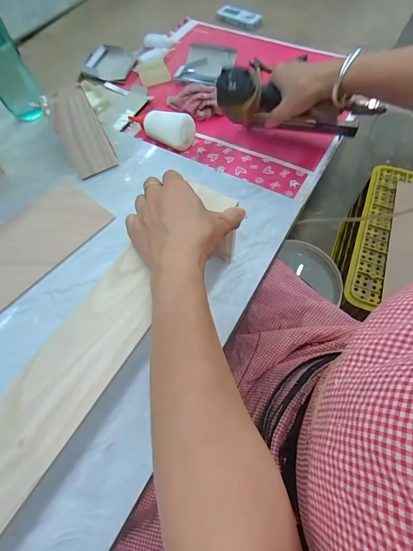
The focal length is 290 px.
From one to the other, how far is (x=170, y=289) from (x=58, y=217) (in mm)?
379

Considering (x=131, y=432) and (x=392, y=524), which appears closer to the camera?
(x=392, y=524)

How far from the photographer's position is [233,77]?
0.451 m

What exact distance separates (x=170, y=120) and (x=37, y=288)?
392mm

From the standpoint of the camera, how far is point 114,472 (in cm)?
33.0

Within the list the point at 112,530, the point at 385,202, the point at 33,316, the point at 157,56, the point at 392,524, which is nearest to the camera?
the point at 392,524

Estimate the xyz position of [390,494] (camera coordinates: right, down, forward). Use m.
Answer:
(0.076, 0.091, 0.121)

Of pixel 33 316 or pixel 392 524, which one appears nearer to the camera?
pixel 392 524

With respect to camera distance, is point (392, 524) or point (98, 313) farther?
point (98, 313)

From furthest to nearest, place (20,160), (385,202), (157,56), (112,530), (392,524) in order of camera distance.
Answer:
(385,202), (157,56), (20,160), (112,530), (392,524)

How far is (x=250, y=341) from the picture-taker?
1.634ft

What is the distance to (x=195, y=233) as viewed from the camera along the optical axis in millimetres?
254

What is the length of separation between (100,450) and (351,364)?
0.301 meters

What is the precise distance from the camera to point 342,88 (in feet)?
1.302

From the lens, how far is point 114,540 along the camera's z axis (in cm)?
30.4

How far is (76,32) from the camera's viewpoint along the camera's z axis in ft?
2.794

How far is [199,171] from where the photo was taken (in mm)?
552

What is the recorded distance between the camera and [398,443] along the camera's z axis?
12.2 cm

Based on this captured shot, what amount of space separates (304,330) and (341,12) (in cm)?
100.2

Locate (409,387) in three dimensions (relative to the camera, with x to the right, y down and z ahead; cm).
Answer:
(9.2, 5.0, 13.2)

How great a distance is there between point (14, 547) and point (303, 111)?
0.647 m

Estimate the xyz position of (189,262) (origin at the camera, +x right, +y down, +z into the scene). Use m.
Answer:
(-0.014, -0.011, 0.237)

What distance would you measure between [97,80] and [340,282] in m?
0.822
